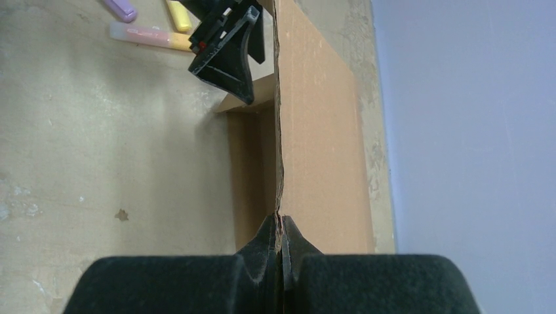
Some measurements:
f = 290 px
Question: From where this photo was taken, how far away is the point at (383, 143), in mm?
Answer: 698

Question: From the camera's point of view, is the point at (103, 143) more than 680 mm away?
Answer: no

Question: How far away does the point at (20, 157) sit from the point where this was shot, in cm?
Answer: 31.2

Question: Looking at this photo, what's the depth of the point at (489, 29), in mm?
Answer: 563

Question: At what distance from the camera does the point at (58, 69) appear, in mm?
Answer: 342

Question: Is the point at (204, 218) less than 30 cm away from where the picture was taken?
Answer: no

